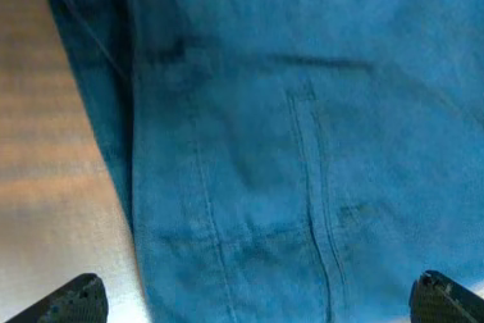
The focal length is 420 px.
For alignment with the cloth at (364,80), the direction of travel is right.
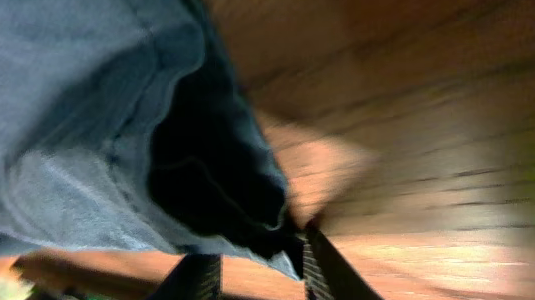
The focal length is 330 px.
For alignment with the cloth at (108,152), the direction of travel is left.
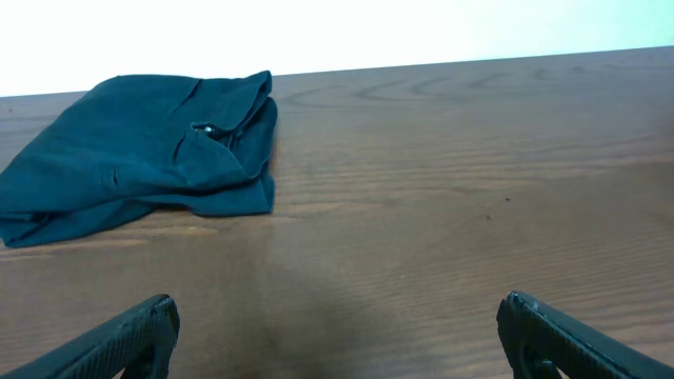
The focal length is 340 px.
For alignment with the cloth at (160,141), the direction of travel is left.
